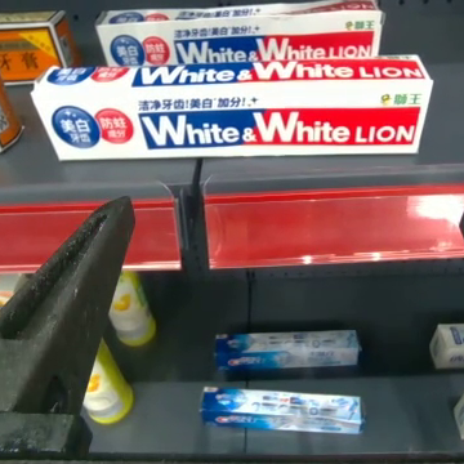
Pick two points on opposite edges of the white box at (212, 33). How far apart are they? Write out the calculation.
True size ≈ 20.6 cm
Edge pixels: (100, 38), (381, 27)
Apparent size = √((381 − 100)² + (38 − 27)²) = 281 px
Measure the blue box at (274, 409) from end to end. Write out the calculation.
True size ≈ 20.5 cm
Edge pixels: (201, 405), (363, 416)
Apparent size = √((363 − 201)² + (416 − 405)²) = 162 px
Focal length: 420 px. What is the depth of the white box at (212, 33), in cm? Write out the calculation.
Distance from the camera = focal length × true size ÷ apparent size = 420 × 20.6 ÷ 281 = 30.8 cm
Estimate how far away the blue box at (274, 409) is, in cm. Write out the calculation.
Distance from the camera = focal length × true size ÷ apparent size = 420 × 20.5 ÷ 162 = 53.1 cm
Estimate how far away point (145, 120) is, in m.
0.228
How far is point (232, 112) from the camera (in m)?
0.224
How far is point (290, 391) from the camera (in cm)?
57.9
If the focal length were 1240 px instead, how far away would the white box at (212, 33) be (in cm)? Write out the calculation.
Distance from the camera = focal length × true size ÷ apparent size = 1240 × 20.6 ÷ 281 = 90.9 cm
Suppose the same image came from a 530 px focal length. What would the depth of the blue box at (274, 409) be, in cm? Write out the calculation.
Distance from the camera = focal length × true size ÷ apparent size = 530 × 20.5 ÷ 162 = 67.1 cm
